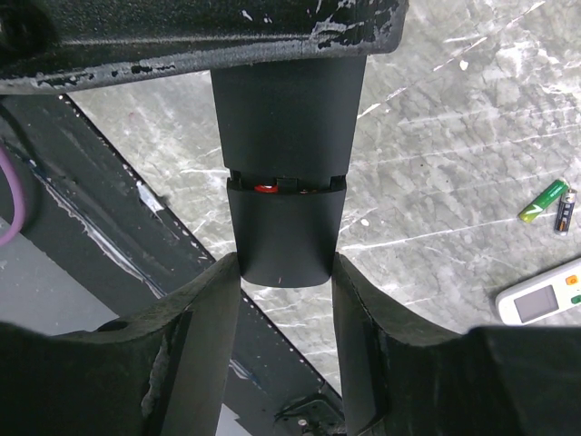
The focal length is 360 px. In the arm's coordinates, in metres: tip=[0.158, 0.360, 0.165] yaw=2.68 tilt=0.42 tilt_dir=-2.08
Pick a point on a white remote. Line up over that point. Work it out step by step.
White remote: at (551, 292)
Spot straight below the gripper: (284, 260)
Error right in the picture ≈ 0.243 m
Error up in the picture ≈ -0.130 m
Picture right, in the arm's axes = (cos(yaw), sin(yaw)) = (cos(2.68), sin(2.68)) = (-0.895, 0.445)
Picture up, in the arm's axes = (-sin(yaw), cos(yaw)) = (-0.445, -0.895)
Move = error right × picture right + error up × picture up = 0.243 × (-0.895, 0.445) + (-0.130) × (-0.445, -0.895) = (-0.160, 0.224) m
Goal = tip + move = (0.158, 0.360) + (-0.160, 0.224) = (-0.002, 0.584) m
Distance to move = √((-0.160)² + 0.224²) = 0.275 m
Lined up already (within 0.02 m)? 0.275 ≥ 0.02, so no
